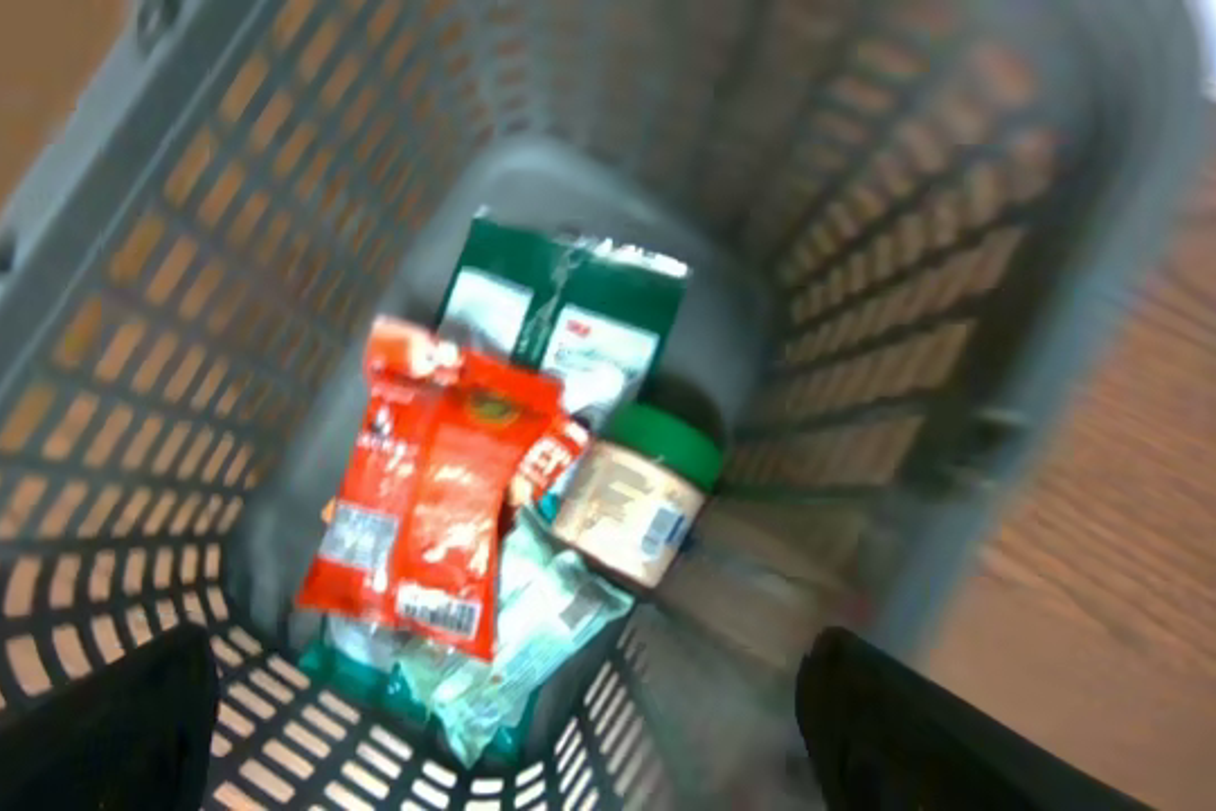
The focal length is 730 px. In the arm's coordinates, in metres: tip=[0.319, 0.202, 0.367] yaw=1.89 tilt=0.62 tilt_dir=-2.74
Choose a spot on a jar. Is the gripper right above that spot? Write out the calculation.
Jar: pixel (649, 469)
Going straight down, the gripper lands at: (533, 557)
Error right in the image: about 0.060 m
Error up in the image: about 0.047 m
Image right, in the arm's axes = (cos(yaw), sin(yaw)) = (cos(1.89), sin(1.89)) = (-0.314, 0.949)
Image up, in the arm's axes = (-sin(yaw), cos(yaw)) = (-0.949, -0.314)
Move = error right * image right + error up * image up = 0.060 * (-0.314, 0.949) + 0.047 * (-0.949, -0.314) = (-0.063, 0.042) m
New position = tip + move = (0.319, 0.202) + (-0.063, 0.042) = (0.256, 0.244) m
Length of the move = sqrt((-0.063)^2 + 0.042^2) = 0.076 m
Lined up (within 0.02 m)? 0.076 >= 0.02, so no
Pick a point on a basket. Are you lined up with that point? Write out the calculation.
Basket: pixel (899, 161)
Going straight down, the gripper lands at: (533, 557)
Error right in the image: about 0.146 m
Error up in the image: about 0.161 m
Image right, in the arm's axes = (cos(yaw), sin(yaw)) = (cos(1.89), sin(1.89)) = (-0.314, 0.949)
Image up, in the arm's axes = (-sin(yaw), cos(yaw)) = (-0.949, -0.314)
Move = error right * image right + error up * image up = 0.146 * (-0.314, 0.949) + 0.161 * (-0.949, -0.314) = (-0.199, 0.088) m
New position = tip + move = (0.319, 0.202) + (-0.199, 0.088) = (0.120, 0.290) m
Length of the move = sqrt((-0.199)^2 + 0.088^2) = 0.218 m
Lined up (within 0.02 m)? 0.218 >= 0.02, so no
